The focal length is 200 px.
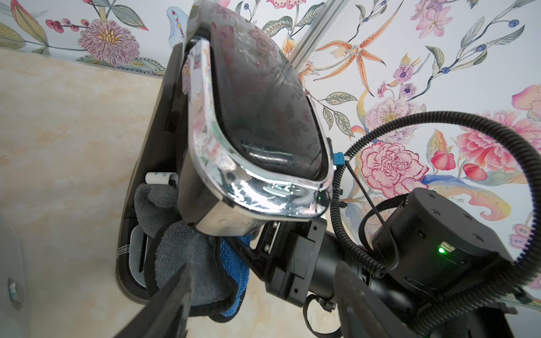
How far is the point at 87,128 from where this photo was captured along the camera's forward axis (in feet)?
0.913

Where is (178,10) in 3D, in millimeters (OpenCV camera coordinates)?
(-179, -287, 369)

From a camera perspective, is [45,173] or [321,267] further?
[45,173]

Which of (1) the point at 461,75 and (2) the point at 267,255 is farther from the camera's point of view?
(1) the point at 461,75

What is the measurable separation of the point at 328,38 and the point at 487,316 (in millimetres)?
635

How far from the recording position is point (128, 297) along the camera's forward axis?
0.686 feet

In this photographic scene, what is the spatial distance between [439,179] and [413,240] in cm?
42.5

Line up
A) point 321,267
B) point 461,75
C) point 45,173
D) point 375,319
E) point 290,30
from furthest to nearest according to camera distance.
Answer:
point 290,30 > point 461,75 > point 45,173 > point 321,267 > point 375,319

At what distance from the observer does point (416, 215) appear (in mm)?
145

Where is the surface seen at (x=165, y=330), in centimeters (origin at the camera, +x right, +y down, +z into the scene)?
(-3.7, 5.3, 7.0)

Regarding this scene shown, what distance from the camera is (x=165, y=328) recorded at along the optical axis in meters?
0.069

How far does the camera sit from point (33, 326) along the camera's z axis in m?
0.166

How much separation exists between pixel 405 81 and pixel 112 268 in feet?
2.088

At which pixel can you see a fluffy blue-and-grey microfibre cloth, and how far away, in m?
(196, 258), 0.171 m

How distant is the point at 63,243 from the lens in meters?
0.203

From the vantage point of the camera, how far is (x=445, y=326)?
146 mm

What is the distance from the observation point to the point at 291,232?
17.1 centimetres

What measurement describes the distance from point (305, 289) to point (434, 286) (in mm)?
89
